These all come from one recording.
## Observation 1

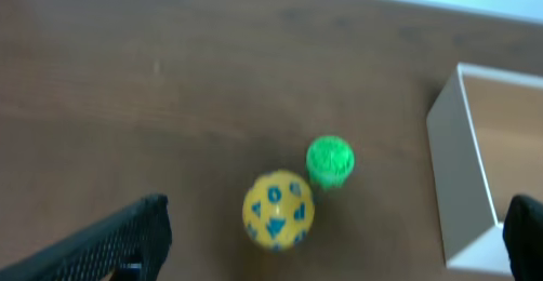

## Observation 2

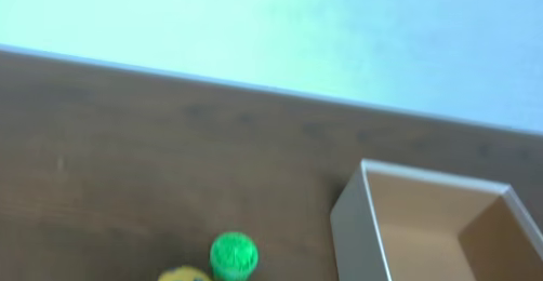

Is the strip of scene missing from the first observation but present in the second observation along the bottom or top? top
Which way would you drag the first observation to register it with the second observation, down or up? down
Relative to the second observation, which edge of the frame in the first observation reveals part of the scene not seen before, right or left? left
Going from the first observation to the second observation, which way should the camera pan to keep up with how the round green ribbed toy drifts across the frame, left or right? left
